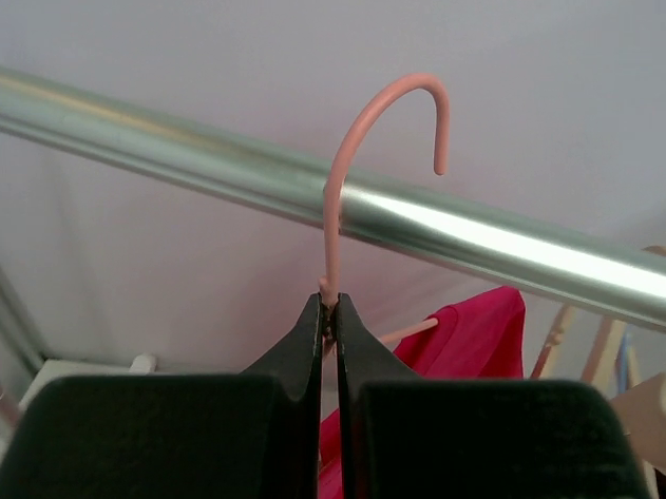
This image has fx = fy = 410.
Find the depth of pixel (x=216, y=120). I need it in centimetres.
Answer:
Roughly 35.7 centimetres.
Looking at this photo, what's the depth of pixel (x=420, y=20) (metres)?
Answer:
Roughly 0.300 metres.
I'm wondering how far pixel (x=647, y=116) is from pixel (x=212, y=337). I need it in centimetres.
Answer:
Roughly 55.8 centimetres.
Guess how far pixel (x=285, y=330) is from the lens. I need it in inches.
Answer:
Roughly 22.6 inches.
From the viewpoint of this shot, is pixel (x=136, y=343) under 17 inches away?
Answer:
No.
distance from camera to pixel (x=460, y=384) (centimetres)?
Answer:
Roughly 3.4 centimetres.
